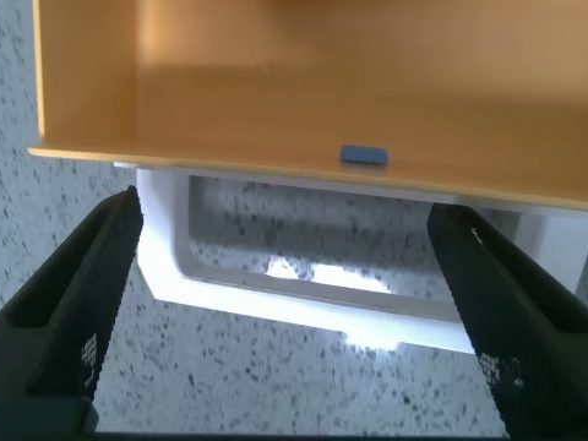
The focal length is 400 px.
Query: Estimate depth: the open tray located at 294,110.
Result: 5.7 in
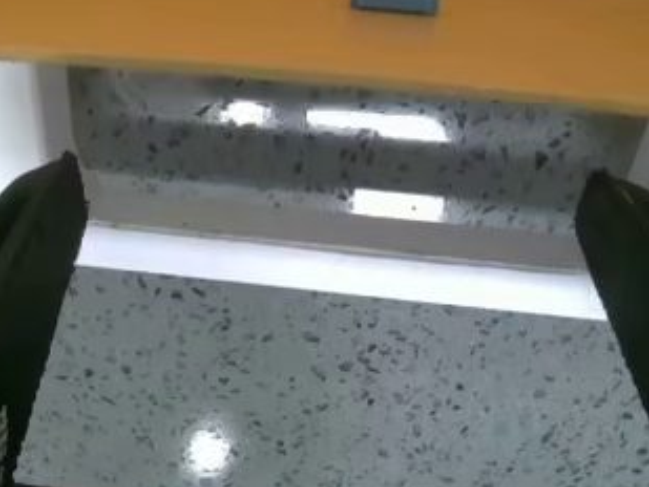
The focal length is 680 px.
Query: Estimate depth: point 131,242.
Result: 5.5 in
